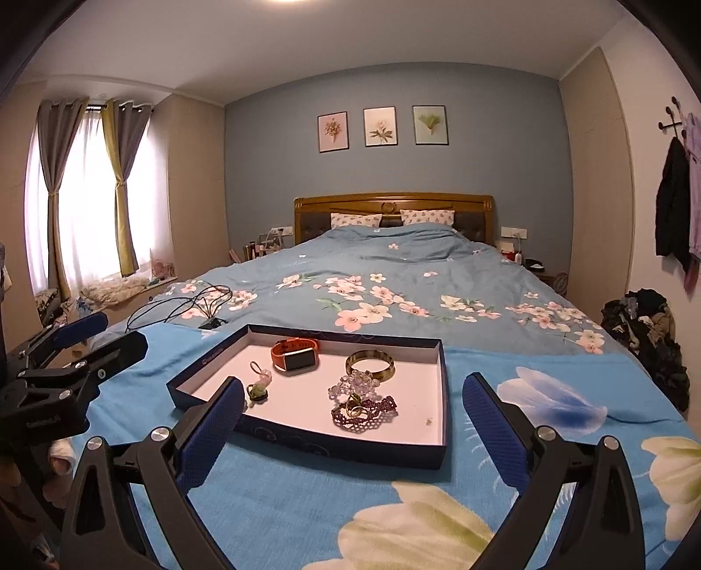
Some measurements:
Check whether the width of the orange watch is under 97 millimetres.
=> yep
Tell me which of the soft blue floral blanket at 276,507 and the wooden headboard sits nearer to the lens.
=> soft blue floral blanket
Find the distance between the orange watch and the camera. Measure in millimeters. Leave out the unit.
=> 332
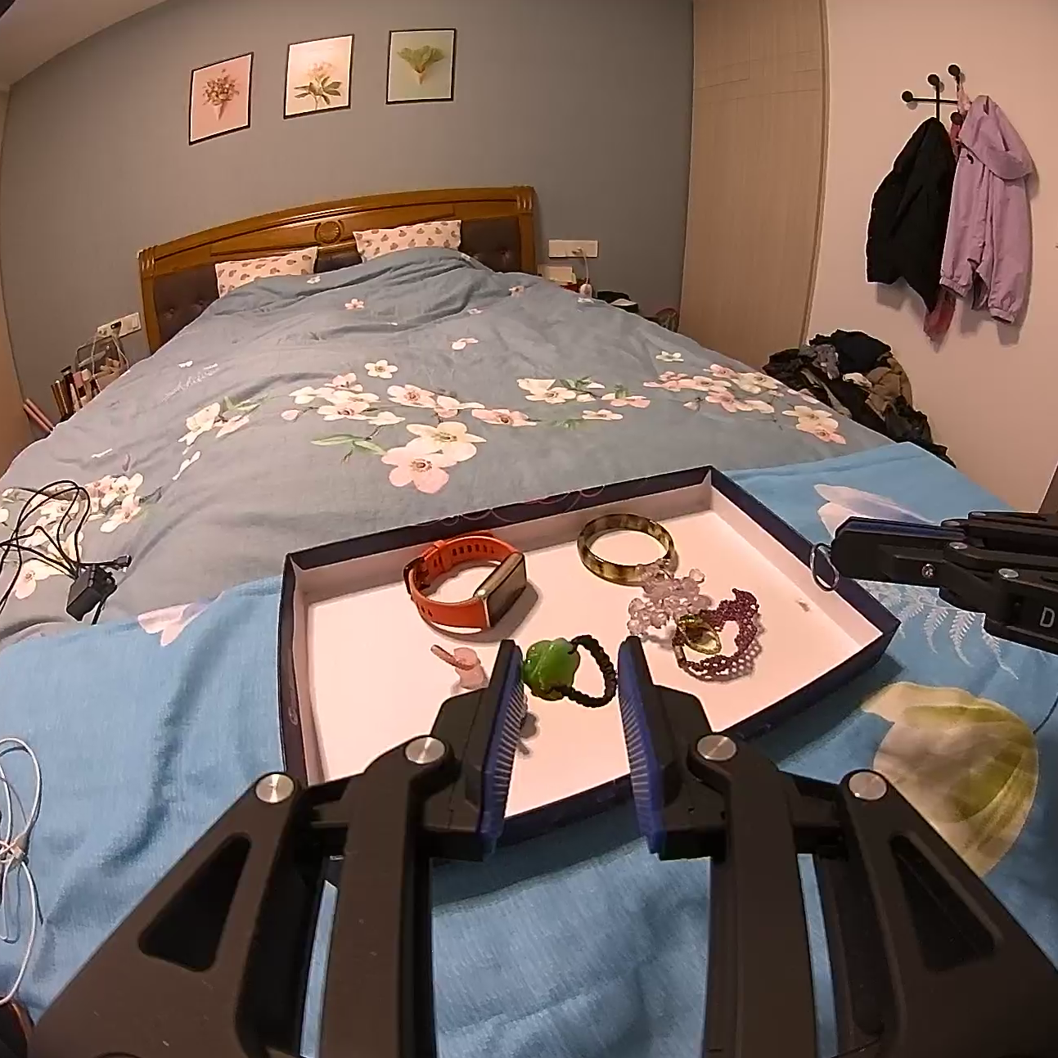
Tell me which of the green charm and the orange watch sits nearer to the lens.
=> green charm
Find the distance between the blue bedspread at 573,944 and the camera. Measure in millimeters. Leave out the unit.
=> 134
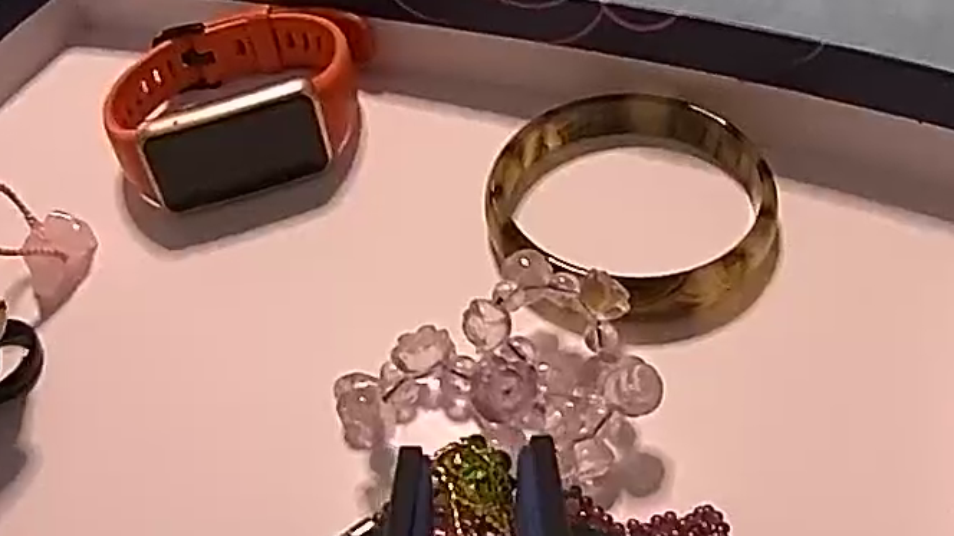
Tell me which of the orange watch and the tray sits nearer to the lens.
=> tray
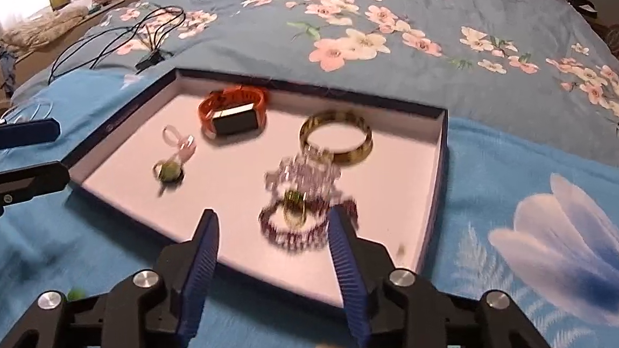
Tell me which of the tray and the orange watch sits nearer to the lens.
=> tray
